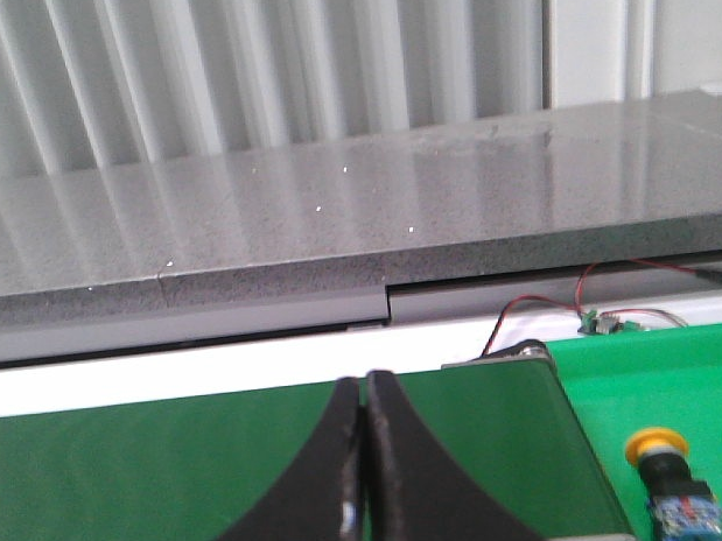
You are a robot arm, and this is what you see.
<question>In the actual world, pixel (639, 359) is how far from pixel (44, 130)? Give it in millimetres. Leave out the unit.</question>
<answer>1037</answer>
<question>Pixel (44, 130) vs pixel (639, 359): is the first one farther from the camera?</question>
<answer>Yes.</answer>
<question>Which one is closer up, pixel (423, 114) or pixel (488, 282)?</question>
<answer>pixel (488, 282)</answer>
<question>What's the depth to pixel (137, 236)? Give it in millimetres. Leave out the unit.</question>
<answer>725</answer>
